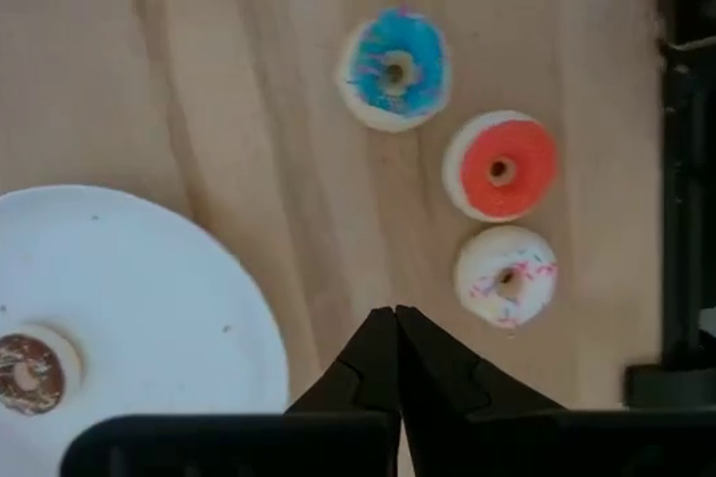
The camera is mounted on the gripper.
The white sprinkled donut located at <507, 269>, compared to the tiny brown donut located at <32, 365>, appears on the right side in the image.
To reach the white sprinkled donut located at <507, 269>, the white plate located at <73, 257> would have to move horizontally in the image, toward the right.
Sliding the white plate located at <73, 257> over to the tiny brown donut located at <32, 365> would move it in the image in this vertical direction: down.
